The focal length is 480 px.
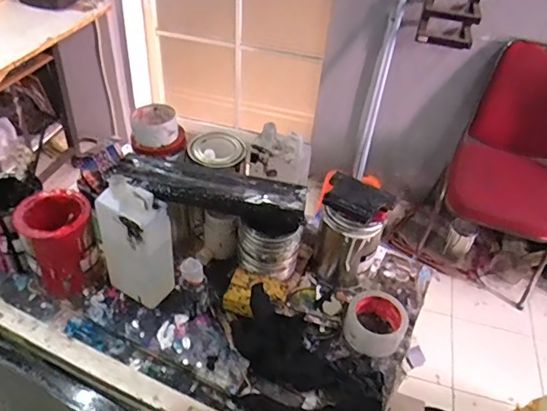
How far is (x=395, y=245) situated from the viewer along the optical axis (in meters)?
2.129

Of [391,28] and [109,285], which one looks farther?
[391,28]

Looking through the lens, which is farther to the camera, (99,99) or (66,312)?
(99,99)

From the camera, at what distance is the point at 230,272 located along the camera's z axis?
862 millimetres

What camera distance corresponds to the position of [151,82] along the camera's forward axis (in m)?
2.529

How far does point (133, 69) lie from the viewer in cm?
245.2

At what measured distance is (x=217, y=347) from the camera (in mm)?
757

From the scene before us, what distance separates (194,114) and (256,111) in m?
0.353

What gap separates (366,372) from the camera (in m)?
0.752

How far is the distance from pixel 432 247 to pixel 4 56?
181.1 centimetres

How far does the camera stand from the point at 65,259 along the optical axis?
74.9 centimetres

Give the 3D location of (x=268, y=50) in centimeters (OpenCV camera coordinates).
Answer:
(-2.3, -73.7, 228.9)

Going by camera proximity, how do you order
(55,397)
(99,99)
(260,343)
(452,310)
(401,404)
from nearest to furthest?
1. (55,397)
2. (260,343)
3. (401,404)
4. (452,310)
5. (99,99)

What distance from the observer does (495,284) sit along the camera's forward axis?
2.027 metres

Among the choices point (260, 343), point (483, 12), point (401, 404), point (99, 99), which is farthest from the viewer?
point (99, 99)

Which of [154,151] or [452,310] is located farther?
[452,310]

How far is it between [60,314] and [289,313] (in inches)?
14.97

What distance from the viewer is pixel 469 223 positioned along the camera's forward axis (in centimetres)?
196.5

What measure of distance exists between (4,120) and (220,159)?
5.622 ft

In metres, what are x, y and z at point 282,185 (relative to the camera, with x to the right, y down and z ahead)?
(0.014, -0.034, 0.808)

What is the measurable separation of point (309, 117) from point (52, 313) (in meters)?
1.827

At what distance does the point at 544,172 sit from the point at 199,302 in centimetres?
155.8

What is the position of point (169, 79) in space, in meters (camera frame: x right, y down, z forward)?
(-0.549, -0.666, 2.544)
